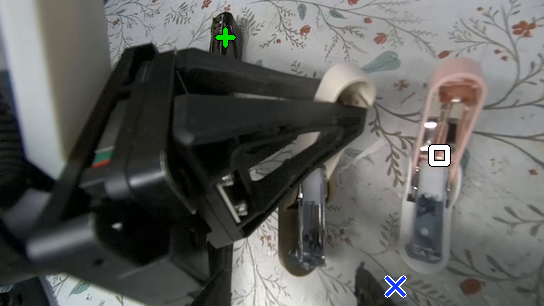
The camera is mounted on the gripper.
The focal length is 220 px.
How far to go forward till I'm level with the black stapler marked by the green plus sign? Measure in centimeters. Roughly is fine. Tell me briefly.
20 cm forward.
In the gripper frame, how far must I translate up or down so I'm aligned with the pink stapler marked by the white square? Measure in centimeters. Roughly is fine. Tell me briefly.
Estimate: 3 cm up.
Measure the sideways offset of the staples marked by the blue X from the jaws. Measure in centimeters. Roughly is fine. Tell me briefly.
Best guess: 7 cm to the right.
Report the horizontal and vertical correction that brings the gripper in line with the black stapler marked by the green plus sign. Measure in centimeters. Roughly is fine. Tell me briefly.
It needs 7 cm to the left and 9 cm up.
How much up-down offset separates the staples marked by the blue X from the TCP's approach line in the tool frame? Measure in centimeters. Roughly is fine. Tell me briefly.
Target offset 4 cm down.
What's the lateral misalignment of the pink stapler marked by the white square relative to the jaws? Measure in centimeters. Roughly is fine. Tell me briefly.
Maybe 9 cm to the right.
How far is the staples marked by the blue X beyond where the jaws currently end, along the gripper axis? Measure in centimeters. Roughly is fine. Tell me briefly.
3 cm in the pointing direction.
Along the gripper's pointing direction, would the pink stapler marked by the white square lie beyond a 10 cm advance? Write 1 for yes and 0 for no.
0
